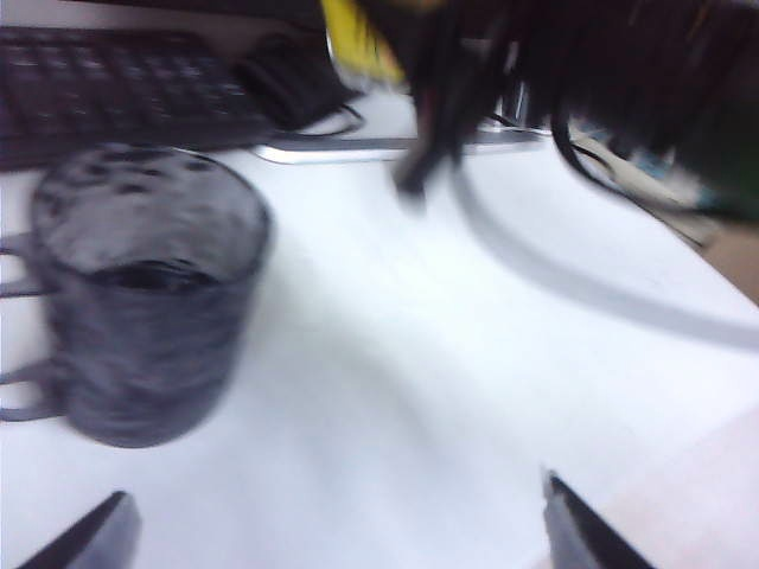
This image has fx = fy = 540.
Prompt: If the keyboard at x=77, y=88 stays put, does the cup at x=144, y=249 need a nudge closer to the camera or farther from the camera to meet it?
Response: farther

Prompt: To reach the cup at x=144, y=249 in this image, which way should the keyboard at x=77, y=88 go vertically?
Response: down

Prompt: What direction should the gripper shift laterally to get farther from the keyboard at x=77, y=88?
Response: right

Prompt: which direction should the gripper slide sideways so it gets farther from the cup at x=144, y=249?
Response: right

